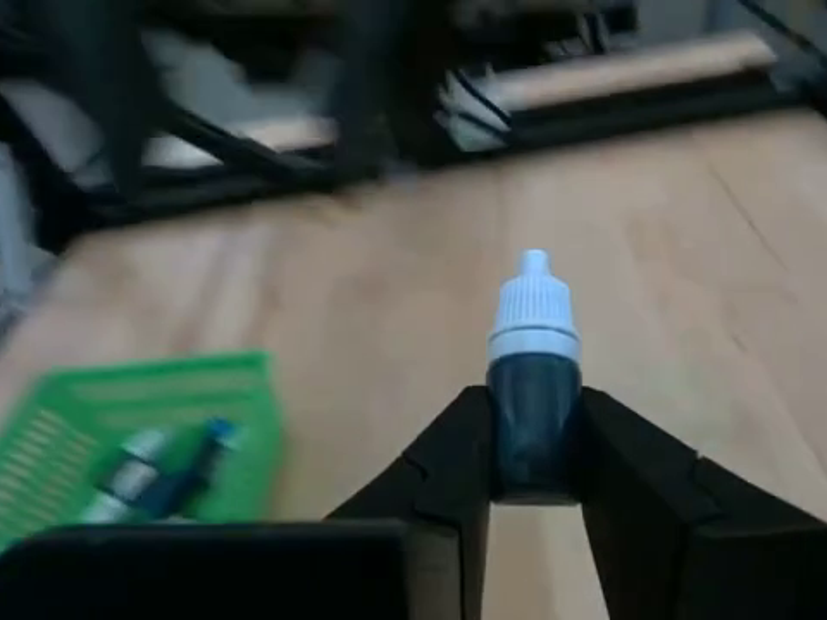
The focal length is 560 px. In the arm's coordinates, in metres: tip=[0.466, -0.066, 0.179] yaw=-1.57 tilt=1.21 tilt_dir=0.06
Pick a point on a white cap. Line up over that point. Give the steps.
White cap: pixel (534, 328)
Where the gripper would land: (529, 407)
Gap right in the picture ≈ 0.003 m
Gap up in the picture ≈ 0.005 m
Picture right, in the arm's axes = (cos(yaw), sin(yaw)) = (cos(-1.57), sin(-1.57)) = (0.001, -1.000)
Picture up, in the arm's axes = (-sin(yaw), cos(yaw)) = (1.000, 0.001)
Move = gap right × picture right + gap up × picture up = 0.003 × (0.001, -1.000) + 0.005 × (1.000, 0.001) = (0.005, -0.003) m
Goal = tip + move = (0.466, -0.066) + (0.005, -0.003) = (0.471, -0.069) m
Distance to move = √(0.005² + (-0.003)²) = 0.006 m
Lined up already (within 0.02 m)? 0.006 < 0.02, so yes
